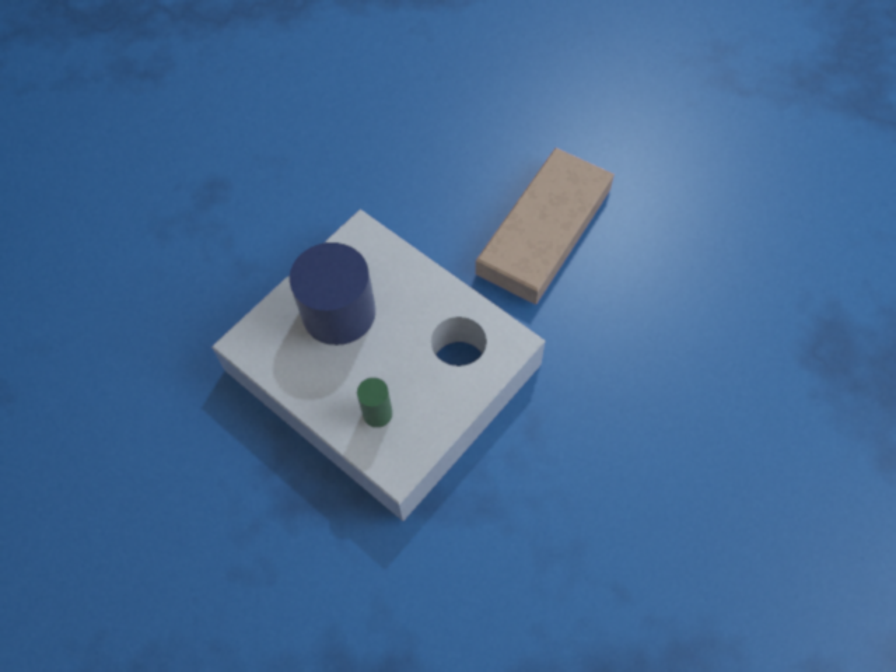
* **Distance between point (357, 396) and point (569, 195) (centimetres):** 10.7
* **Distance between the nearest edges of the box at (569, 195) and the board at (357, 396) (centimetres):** 1.2
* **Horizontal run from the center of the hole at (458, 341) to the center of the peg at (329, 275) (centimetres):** 3.8
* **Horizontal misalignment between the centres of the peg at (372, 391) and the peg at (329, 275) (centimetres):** 3.6
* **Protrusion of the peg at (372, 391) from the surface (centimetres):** 1.5
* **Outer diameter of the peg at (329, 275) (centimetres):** 2.3
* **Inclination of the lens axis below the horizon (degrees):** 62
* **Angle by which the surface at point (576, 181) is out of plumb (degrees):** 90
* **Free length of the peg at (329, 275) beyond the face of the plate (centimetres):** 2.1
